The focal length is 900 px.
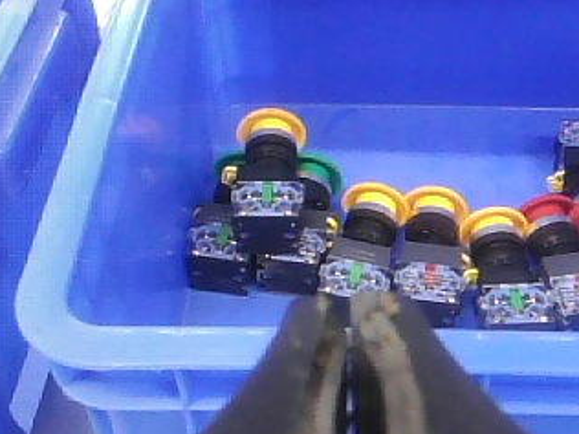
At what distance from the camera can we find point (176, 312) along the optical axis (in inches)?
18.12

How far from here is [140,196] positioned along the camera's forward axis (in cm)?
38.9

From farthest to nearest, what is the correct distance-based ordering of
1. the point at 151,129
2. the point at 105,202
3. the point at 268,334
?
the point at 151,129 > the point at 105,202 > the point at 268,334

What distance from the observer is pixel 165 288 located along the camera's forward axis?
1.434 ft

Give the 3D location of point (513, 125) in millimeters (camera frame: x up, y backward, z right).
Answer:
(59, -575, 146)

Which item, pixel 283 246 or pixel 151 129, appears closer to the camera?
pixel 151 129

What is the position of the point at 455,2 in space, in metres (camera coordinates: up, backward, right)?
(0.129, -0.531, 0.100)

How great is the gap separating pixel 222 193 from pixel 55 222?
19.5 cm

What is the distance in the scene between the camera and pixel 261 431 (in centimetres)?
8.3

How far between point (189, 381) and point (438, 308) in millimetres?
201

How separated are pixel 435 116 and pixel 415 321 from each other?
49.2 centimetres

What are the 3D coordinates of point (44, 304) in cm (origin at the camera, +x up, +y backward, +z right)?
(-2.7, -28.6, -7.5)

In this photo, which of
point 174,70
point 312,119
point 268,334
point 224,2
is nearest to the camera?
point 268,334

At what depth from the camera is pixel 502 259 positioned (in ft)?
1.533

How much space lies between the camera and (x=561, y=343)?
269 millimetres

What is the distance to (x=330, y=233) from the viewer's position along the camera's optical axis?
485 mm

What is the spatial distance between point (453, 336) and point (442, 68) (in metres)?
0.326

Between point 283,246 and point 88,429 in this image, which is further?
point 283,246

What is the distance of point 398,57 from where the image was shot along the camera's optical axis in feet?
1.847

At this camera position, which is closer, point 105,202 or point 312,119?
point 105,202

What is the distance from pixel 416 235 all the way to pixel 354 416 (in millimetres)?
377

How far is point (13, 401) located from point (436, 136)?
0.296 meters

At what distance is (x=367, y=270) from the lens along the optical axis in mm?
461
